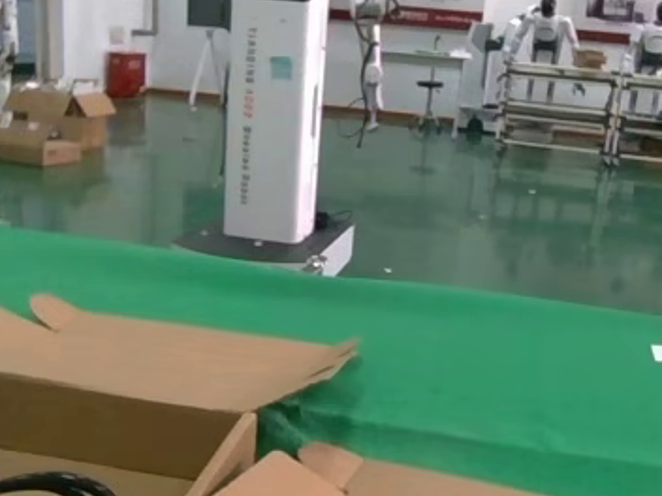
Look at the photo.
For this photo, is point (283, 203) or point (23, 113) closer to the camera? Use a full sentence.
Between point (283, 203) and point (23, 113), the one more in the foreground is point (283, 203).

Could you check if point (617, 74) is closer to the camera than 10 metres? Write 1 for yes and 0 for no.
1

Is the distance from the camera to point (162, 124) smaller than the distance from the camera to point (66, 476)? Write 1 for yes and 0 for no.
0

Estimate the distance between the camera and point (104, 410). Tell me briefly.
Along the camera's viewing axis, point (104, 410) is 0.48 metres out.

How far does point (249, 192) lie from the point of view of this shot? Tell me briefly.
The distance between the lens and point (249, 192) is 2.64 metres.

